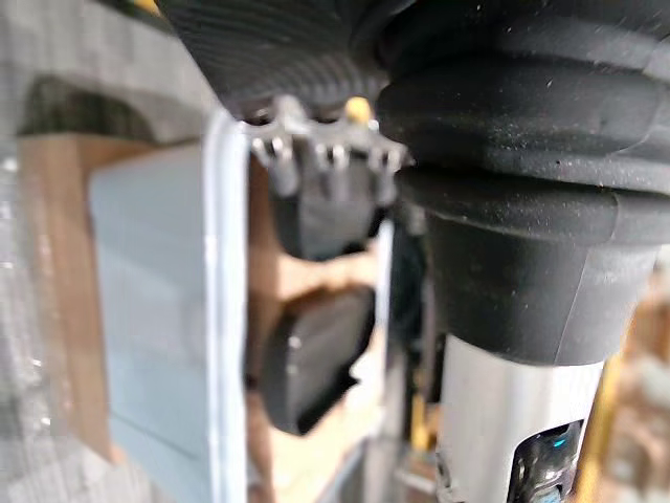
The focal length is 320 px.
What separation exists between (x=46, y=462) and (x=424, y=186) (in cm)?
86.4

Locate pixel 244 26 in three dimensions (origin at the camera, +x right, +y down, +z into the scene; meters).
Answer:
(-0.026, -0.060, 0.081)

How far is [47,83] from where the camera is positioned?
50.8 cm

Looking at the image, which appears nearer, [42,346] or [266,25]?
[266,25]

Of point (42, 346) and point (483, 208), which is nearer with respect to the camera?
point (483, 208)

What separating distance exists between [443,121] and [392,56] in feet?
0.077

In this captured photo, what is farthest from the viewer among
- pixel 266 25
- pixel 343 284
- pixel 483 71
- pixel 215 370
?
pixel 343 284

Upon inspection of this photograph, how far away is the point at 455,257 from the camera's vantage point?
0.255ft

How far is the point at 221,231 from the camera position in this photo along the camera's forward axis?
0.911 ft

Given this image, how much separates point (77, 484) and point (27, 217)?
546 millimetres

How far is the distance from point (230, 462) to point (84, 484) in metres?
0.602

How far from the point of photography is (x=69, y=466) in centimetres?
62.0

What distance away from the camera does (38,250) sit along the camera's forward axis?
1.619ft

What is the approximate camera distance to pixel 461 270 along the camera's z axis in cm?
7.8

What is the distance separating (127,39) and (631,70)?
0.831 m

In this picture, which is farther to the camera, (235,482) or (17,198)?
(17,198)

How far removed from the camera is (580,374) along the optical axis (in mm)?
80

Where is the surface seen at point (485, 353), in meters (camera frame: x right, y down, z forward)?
(0.036, 0.024, 0.082)

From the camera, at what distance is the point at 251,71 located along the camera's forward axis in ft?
0.313

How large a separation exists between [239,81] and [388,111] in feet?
0.179

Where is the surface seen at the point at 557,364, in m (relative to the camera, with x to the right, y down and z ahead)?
(0.052, 0.025, 0.077)

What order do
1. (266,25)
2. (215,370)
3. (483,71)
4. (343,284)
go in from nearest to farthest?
(483,71) → (266,25) → (215,370) → (343,284)

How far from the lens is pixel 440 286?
87mm
